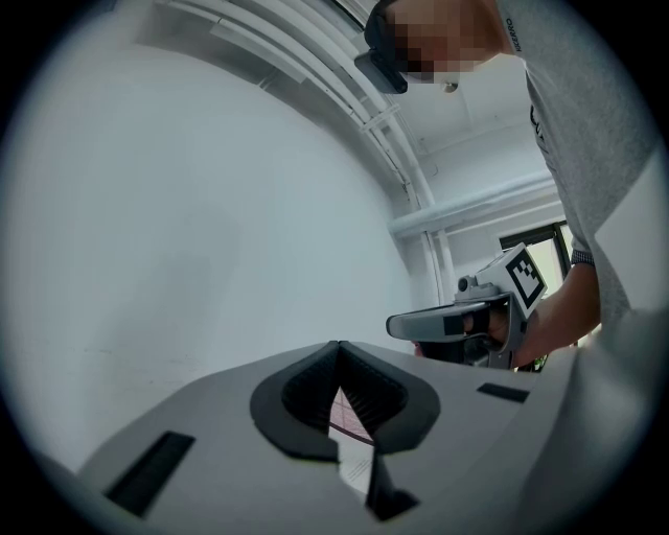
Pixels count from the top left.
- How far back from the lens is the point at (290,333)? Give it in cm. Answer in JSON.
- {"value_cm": 61.6}
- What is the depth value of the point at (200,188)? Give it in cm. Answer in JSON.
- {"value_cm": 43.8}
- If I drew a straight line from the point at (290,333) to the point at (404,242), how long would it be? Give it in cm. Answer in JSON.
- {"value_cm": 191.0}
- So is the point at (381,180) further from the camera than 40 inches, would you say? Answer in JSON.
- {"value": true}
